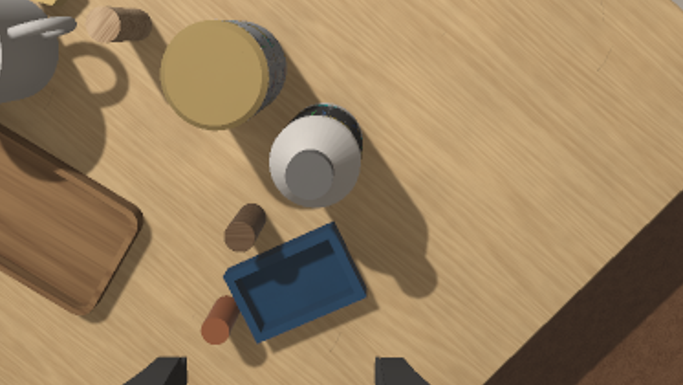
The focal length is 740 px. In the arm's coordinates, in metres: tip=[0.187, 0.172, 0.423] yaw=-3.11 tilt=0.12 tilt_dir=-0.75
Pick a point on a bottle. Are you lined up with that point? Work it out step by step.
Bottle: at (317, 156)
Spot straight below the gripper: (342, 144)
Gap right in the image ≈ -0.014 m
Gap up in the image ≈ -0.003 m
Image right, in the arm's axes = (cos(yaw), sin(yaw)) = (cos(-3.11), sin(-3.11)) = (-1.000, -0.032)
Image up, in the arm's axes = (-sin(yaw), cos(yaw)) = (0.032, -1.000)
Move = gap right * image right + gap up * image up = -0.014 * (-1.000, -0.032) + (-0.003) * (0.032, -1.000) = (0.014, 0.003) m
Goal = tip + move = (0.187, 0.172) + (0.014, 0.003) = (0.201, 0.175) m
Length of the move = sqrt(0.014^2 + 0.003^2) = 0.014 m
Lined up (within 0.02 m)? 0.014 < 0.02, so yes
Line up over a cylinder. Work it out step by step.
Cylinder: at (244, 228)
Spot straight below the gripper: (342, 144)
Gap right in the image ≈ -0.076 m
Gap up in the image ≈ -0.073 m
Image right, in the arm's axes = (cos(yaw), sin(yaw)) = (cos(-3.11), sin(-3.11)) = (-1.000, -0.032)
Image up, in the arm's axes = (-sin(yaw), cos(yaw)) = (0.032, -1.000)
Move = gap right * image right + gap up * image up = -0.076 * (-1.000, -0.032) + (-0.073) * (0.032, -1.000) = (0.074, 0.075) m
Goal = tip + move = (0.187, 0.172) + (0.074, 0.075) = (0.261, 0.247) m
Length of the move = sqrt(0.074^2 + 0.075^2) = 0.105 m
Lined up already (within 0.02 m)? 0.105 >= 0.02, so no
